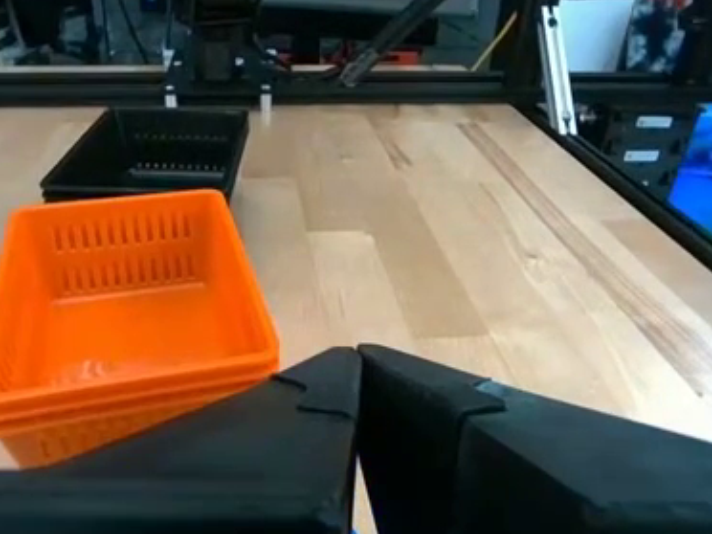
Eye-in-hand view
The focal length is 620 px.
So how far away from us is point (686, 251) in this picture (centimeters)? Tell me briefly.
The picture puts point (686, 251) at a depth of 50.1 cm.
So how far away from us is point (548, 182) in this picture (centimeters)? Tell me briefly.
The picture puts point (548, 182) at a depth of 60.3 cm.
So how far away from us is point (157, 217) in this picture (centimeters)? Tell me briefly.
The picture puts point (157, 217) at a depth of 35.6 cm.
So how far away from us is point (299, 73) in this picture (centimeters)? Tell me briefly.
The picture puts point (299, 73) at a depth of 81.3 cm.
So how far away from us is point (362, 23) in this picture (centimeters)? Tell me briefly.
The picture puts point (362, 23) at a depth of 110.2 cm.
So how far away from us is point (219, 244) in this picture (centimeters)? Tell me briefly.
The picture puts point (219, 244) at a depth of 34.9 cm.
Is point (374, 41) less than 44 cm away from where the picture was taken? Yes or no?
no
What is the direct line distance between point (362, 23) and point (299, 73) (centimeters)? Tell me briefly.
The distance separating point (362, 23) and point (299, 73) is roughly 34.9 cm.
